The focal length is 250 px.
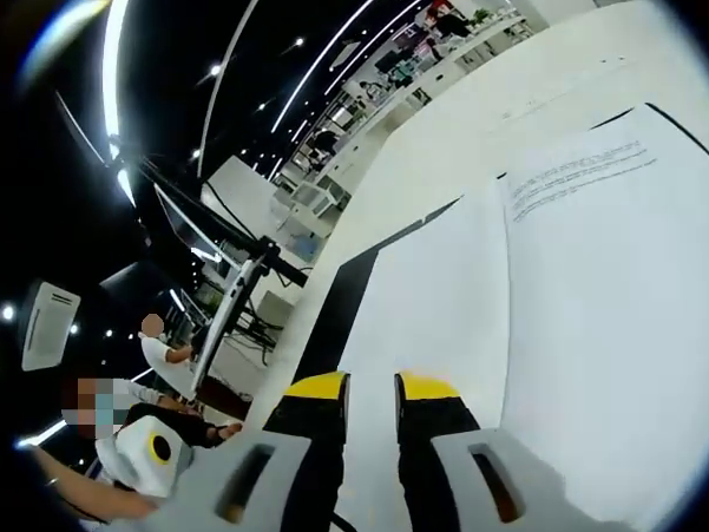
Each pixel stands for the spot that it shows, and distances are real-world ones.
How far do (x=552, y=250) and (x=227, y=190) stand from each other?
4690mm

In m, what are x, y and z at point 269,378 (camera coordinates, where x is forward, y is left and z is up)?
(0.401, 0.156, -0.202)

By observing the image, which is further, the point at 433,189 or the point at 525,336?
the point at 433,189

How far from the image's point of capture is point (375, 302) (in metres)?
0.262

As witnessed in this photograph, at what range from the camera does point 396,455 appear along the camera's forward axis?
0.121m

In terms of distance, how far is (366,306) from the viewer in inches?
10.86

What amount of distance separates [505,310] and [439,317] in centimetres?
5.5

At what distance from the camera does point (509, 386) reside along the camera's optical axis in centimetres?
9.5

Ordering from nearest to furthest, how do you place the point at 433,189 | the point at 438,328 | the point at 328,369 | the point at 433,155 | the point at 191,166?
the point at 438,328 → the point at 328,369 → the point at 433,189 → the point at 433,155 → the point at 191,166

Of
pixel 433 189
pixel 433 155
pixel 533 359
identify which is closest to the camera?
pixel 533 359

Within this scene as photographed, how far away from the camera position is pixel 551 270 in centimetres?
10.8

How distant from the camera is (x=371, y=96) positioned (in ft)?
15.802

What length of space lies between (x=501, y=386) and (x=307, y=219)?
3.476 m

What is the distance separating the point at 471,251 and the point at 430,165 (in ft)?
0.828

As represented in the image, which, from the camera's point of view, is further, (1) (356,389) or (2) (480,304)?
(1) (356,389)

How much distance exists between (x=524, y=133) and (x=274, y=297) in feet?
5.926

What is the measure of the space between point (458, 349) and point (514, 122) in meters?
0.294

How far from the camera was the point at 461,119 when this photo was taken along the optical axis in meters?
0.387

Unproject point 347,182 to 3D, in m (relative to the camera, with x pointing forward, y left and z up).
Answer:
(2.671, 0.084, 0.934)

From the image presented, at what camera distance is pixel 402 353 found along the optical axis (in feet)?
0.595

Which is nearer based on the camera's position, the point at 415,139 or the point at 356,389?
the point at 356,389

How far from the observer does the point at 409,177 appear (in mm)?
420

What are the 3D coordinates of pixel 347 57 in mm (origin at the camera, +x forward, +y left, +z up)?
(4345, 239, 4927)
